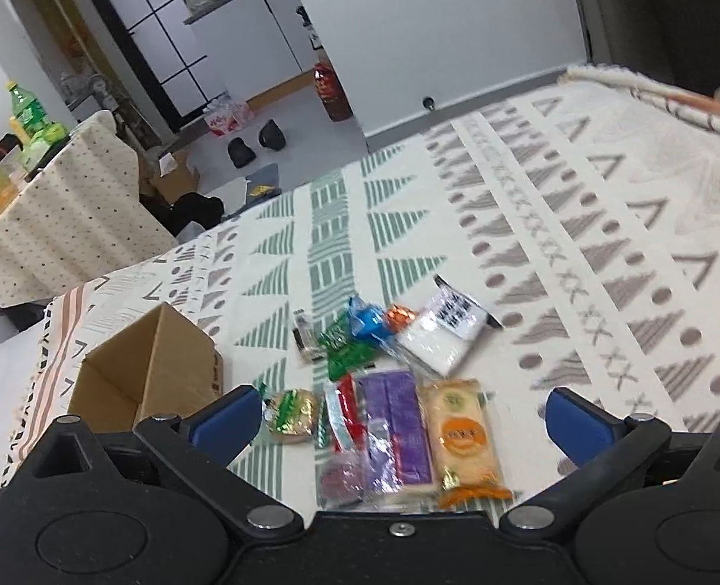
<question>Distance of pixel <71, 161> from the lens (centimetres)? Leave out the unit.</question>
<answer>82.1</answer>
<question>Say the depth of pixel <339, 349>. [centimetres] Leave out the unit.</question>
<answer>38.5</answer>
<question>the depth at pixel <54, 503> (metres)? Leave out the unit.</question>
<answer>0.051</answer>
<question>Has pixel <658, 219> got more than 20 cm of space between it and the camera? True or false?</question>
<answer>True.</answer>
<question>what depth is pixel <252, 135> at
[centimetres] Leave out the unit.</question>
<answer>229.2</answer>
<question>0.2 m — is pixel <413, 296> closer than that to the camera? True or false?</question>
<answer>False.</answer>
